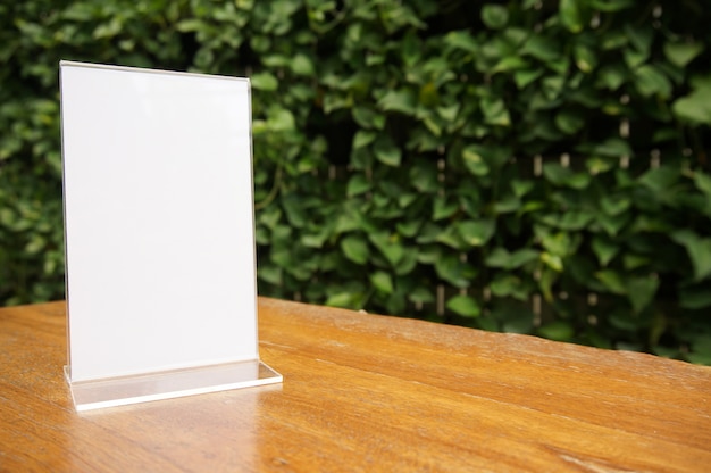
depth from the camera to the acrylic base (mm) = 431
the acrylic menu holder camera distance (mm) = 441
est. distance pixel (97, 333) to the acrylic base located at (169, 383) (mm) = 42
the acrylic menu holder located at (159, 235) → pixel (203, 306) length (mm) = 43
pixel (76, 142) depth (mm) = 417
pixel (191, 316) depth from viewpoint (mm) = 455
